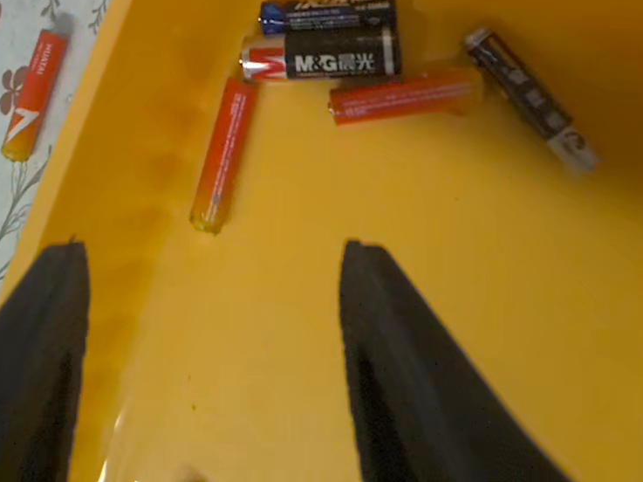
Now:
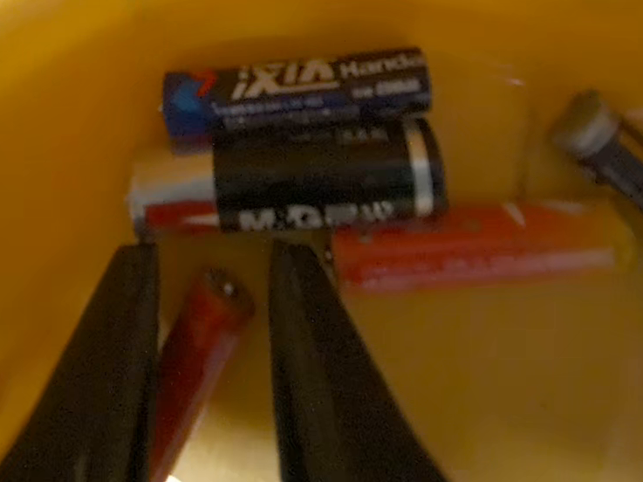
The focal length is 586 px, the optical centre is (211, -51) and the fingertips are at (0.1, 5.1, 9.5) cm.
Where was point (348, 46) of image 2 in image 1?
out of view
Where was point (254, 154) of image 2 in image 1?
[304, 34]
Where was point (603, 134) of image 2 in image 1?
[480, 36]
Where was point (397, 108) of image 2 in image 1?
[378, 18]
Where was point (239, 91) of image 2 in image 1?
[298, 6]
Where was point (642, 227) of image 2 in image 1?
[495, 89]
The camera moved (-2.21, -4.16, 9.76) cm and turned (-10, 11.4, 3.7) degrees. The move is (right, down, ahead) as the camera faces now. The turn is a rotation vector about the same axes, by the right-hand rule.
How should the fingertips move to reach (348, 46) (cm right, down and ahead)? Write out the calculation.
In image 1: out of view, so can't triangulate
Depth: about 10.1 cm
Right of the camera = (x - centre x) * depth / focal length = (348 - 211) * 10.1 / 586 = 2.4 cm
Down from the camera = (y - centre y) * depth / focal length = (46 - (-51)) * 10.1 / 586 = 1.7 cm
Offset = (right, down, depth) - fingertips = (2.4, 1.7, 10.1) - (0.1, 5.1, 9.5) = (2.3, -3.4, 0.6) cm
Between the fingers? no
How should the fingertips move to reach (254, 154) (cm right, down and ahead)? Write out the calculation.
In image 1: (304, 34)
Lens distortion: small
With the camera's turn undone = (304, 34) rotated by (10, -11.4, -3.7) degrees = (188, -72)
Disparity in y = -72 - 154 = -226 px
Pixels from centre = -72 - (-51) = -21 px
Depth = (focal length * move down - pixels from centre * move ahead) / disparity = (586 * (-4.16) - (-21) * 9.76) / (-226) = (-2437.76 - (-204.96)) / (-226) = -2232.8 / (-226) = 9.9 cm
Right of the camera: about 0.7 cm
Down from the camera: about 3.2 cm
Offset = (right, down, depth) - fingertips = (0.7, 3.2, 9.9) - (0.1, 5.1, 9.5) = (0.6, -1.9, 0.4) cm
Between the fingers? maybe
